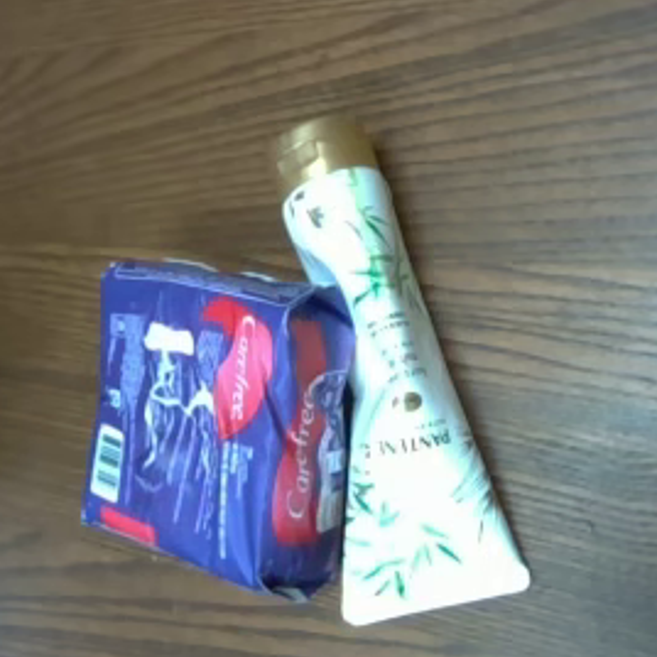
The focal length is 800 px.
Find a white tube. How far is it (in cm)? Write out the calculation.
Position in the image: (435, 560)
Edge pixels: (334, 118), (439, 607)
Size in pixels = √((439 - 334)² + (607 - 118)²) = 500 px
Real size ≈ 21.0 cm
Distance from the camera = focal length · real size / size in pixels = 800 · 21.0 / 500 = 33.6 cm
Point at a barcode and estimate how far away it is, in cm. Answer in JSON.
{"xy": [106, 442], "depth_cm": 36.2}
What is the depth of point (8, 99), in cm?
50.1
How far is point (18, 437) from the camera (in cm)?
46.7
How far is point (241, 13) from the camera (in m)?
0.426
